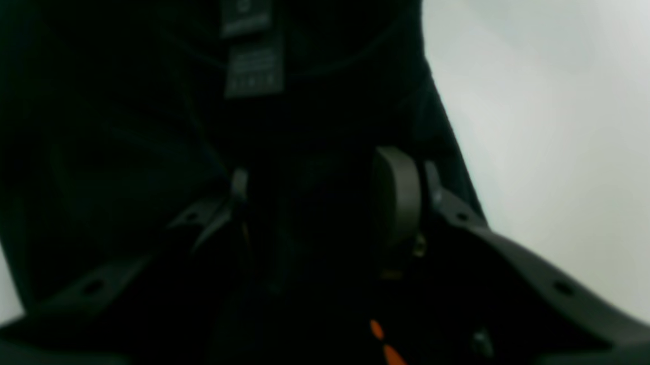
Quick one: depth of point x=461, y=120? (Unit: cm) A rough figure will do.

13 cm.

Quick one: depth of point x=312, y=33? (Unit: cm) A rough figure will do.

13 cm.

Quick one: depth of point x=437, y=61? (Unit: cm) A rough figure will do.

13 cm.

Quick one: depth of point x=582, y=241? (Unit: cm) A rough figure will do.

12 cm.

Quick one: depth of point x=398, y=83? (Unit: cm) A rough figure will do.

12 cm.

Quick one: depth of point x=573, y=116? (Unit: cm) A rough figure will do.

12 cm.

